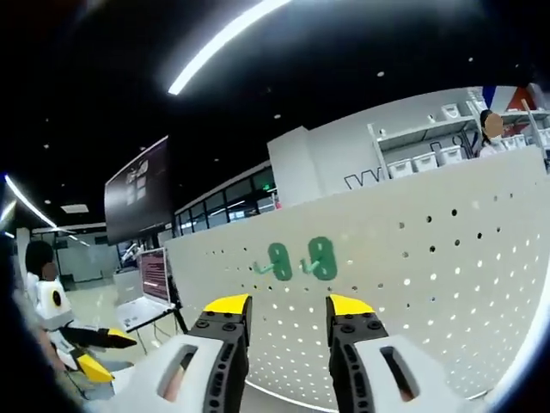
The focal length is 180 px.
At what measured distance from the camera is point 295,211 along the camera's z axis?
0.184 m

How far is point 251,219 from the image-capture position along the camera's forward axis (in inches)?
8.55

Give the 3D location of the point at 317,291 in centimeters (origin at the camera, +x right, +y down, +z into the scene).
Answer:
(3.3, 8.3, 17.6)

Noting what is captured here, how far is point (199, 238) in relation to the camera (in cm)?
28.9

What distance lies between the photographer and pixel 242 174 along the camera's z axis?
4.231m

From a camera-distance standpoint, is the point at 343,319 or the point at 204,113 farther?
the point at 204,113

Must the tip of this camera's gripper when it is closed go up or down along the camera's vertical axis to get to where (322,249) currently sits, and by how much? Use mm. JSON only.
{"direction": "up", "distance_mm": 19}

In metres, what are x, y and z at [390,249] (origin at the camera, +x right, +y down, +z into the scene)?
(0.090, 0.032, 0.136)

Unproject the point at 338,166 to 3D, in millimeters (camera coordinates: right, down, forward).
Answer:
(806, -699, 2672)

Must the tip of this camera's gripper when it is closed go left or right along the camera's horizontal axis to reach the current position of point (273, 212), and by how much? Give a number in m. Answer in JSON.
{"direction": "left", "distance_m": 0.025}

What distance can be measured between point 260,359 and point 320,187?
2630 millimetres

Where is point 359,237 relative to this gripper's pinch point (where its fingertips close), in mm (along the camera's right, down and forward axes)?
(54, -32, 23)

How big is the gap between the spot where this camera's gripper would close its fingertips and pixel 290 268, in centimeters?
6.5

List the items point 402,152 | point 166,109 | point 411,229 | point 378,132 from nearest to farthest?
point 411,229 < point 166,109 < point 402,152 < point 378,132

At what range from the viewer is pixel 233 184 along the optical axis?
4.433 meters

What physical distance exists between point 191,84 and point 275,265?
7.343 feet

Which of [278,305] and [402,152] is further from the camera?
[402,152]

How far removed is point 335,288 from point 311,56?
7.172ft

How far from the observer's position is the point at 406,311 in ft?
0.410

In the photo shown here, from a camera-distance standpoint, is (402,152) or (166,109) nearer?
(166,109)

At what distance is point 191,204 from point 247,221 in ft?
19.520

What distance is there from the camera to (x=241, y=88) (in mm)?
1787

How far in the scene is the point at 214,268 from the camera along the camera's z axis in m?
0.271

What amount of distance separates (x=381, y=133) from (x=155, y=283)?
237.6cm

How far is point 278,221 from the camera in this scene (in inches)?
7.70

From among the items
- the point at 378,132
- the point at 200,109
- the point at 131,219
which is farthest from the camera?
the point at 378,132

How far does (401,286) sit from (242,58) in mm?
2115
